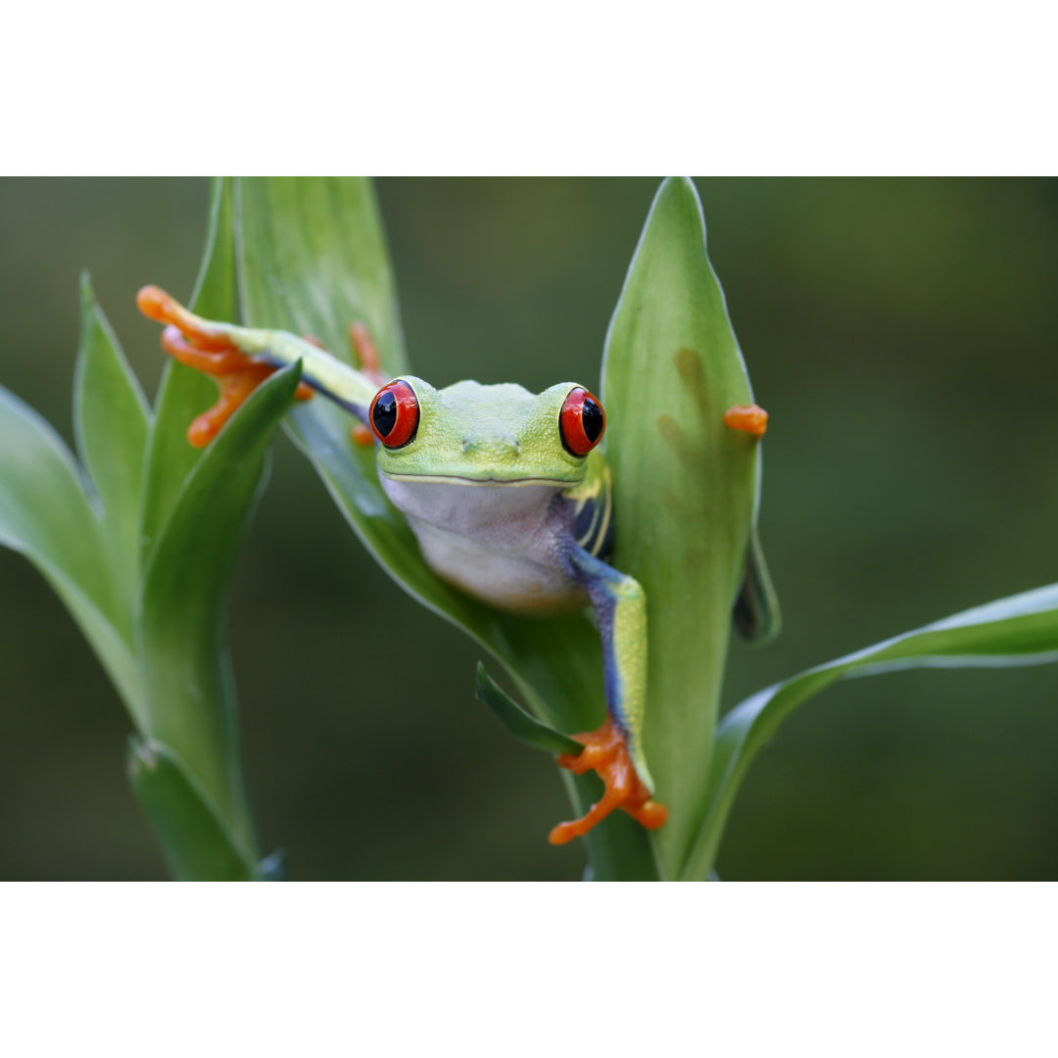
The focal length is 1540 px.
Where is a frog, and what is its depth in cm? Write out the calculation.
Location: (486, 507)
Edge pixels: (153, 286), (665, 809)
Apparent size = √((665 - 153)² + (809 - 286)²) = 732 px
Real size ≈ 5.4 cm
Depth = focal length × real size / apparent size = 1540 × 5.4 / 732 = 11.4 cm
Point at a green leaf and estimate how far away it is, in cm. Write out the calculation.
Location: (677, 492)
Edge pixels: (672, 180), (677, 873)
Apparent size = √((677 - 672)² + (873 - 180)²) = 693 px
Real size ≈ 5.1 cm
Depth = focal length × real size / apparent size = 1540 × 5.1 / 693 = 11.3 cm
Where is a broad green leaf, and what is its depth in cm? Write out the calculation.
Location: (353, 285)
Edge pixels: (252, 179), (633, 877)
Apparent size = √((633 - 252)² + (877 - 179)²) = 795 px
Real size ≈ 6.4 cm
Depth = focal length × real size / apparent size = 1540 × 6.4 / 795 = 12.4 cm
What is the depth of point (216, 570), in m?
0.126
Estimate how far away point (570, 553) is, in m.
0.114
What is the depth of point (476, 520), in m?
0.111
